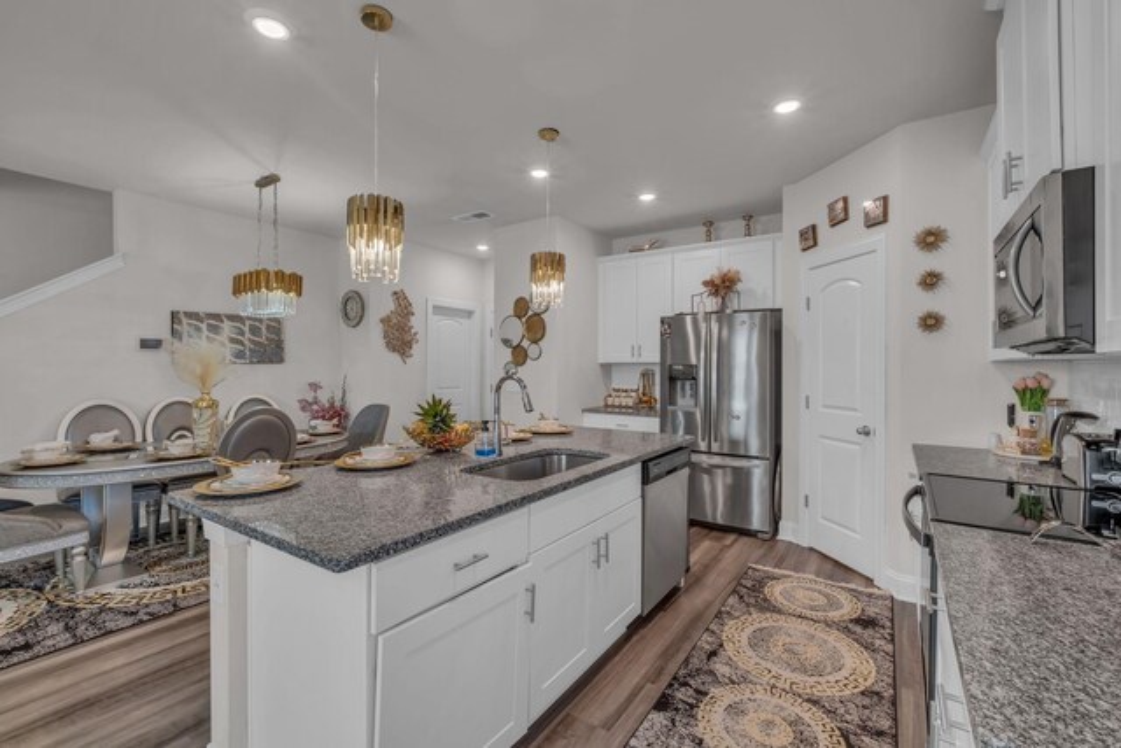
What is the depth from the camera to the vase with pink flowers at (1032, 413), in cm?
232.4
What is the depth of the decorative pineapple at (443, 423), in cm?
225.2
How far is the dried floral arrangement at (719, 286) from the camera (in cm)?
415.2
